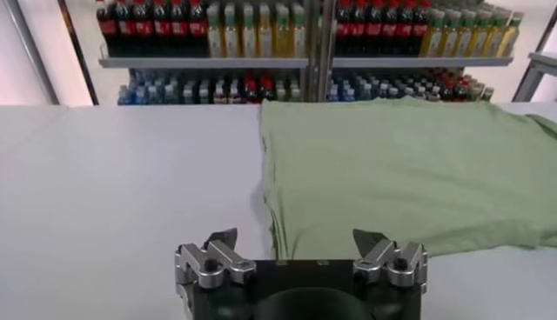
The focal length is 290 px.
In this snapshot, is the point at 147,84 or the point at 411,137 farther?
the point at 147,84

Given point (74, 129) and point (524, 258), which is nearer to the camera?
point (524, 258)

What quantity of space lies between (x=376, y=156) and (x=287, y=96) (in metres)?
0.97

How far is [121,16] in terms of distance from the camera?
111.1cm

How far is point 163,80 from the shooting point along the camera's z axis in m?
1.36

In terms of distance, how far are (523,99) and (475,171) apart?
3.840 ft

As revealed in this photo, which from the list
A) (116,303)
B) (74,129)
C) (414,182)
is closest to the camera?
(116,303)

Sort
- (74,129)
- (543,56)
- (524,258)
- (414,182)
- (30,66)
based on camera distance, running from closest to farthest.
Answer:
(524,258) < (414,182) < (74,129) < (543,56) < (30,66)

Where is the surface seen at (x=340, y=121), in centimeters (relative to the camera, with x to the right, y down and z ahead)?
(12.2, -8.5, 56.5)

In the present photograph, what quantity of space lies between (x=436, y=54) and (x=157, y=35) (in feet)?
4.02

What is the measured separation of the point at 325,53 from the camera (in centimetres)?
115.8

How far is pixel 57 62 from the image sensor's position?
174.0cm

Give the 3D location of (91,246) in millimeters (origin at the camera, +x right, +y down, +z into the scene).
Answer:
(-199, 87, 302)

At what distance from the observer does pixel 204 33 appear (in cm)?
117.6

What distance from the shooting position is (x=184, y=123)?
54.0cm

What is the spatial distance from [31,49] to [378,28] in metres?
1.92

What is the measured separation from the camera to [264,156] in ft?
1.49

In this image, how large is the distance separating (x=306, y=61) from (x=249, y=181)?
0.97 meters

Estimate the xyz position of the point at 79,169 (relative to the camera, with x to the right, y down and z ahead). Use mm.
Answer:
(-290, 6, 415)

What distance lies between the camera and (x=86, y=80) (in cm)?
114.4

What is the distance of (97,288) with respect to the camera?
0.865 feet

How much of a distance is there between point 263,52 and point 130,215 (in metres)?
1.05

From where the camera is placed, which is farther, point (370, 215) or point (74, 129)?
point (74, 129)
